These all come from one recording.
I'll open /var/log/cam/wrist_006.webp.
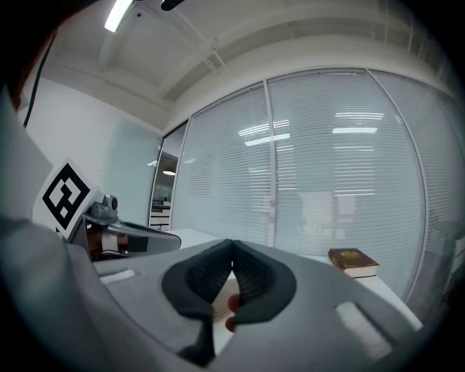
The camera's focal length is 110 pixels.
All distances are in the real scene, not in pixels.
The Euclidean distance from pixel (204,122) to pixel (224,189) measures 93.7 cm.
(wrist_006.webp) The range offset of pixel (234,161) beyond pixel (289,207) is 27.9 cm.
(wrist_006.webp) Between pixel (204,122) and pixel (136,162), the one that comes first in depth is pixel (204,122).
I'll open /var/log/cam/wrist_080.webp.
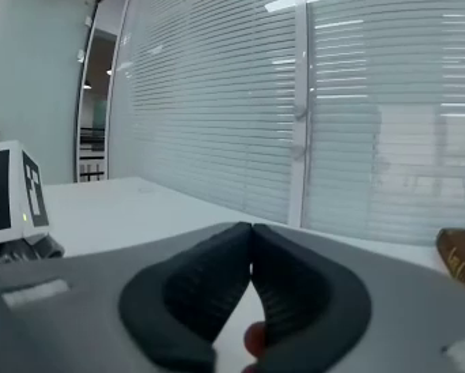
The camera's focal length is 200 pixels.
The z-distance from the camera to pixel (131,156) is 94.7 cm.
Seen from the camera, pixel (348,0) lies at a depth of 31.2 cm.
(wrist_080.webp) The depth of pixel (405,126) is 33.2 cm.
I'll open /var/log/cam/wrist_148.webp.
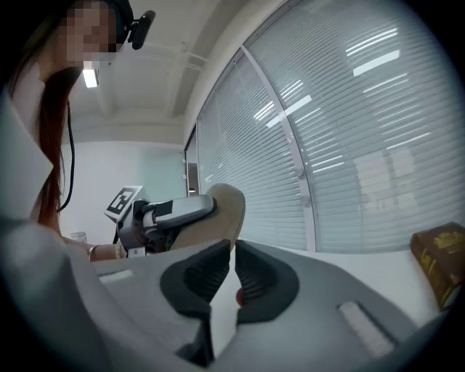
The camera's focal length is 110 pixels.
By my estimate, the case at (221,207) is 16.0 cm from the camera.
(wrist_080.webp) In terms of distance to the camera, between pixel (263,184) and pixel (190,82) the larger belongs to pixel (190,82).
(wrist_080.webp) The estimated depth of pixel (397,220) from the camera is 38.5 cm.
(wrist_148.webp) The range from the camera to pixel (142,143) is 175.2 cm.
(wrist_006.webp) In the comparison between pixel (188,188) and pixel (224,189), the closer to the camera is pixel (224,189).
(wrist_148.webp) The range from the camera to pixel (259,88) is 51.1 cm.
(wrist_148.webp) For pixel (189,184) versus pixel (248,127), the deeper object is pixel (189,184).
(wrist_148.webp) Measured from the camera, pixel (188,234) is 13.3 cm away.
